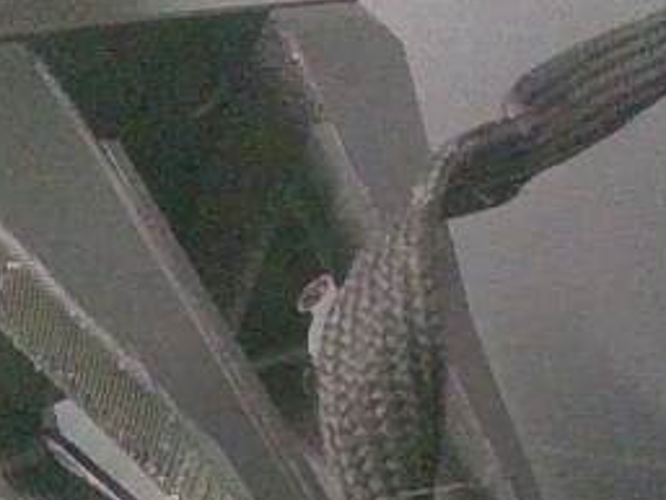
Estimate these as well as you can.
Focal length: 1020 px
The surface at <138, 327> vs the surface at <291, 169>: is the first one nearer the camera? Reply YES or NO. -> YES
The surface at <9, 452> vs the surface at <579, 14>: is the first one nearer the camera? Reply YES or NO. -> YES
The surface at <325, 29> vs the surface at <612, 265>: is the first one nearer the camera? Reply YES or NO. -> YES
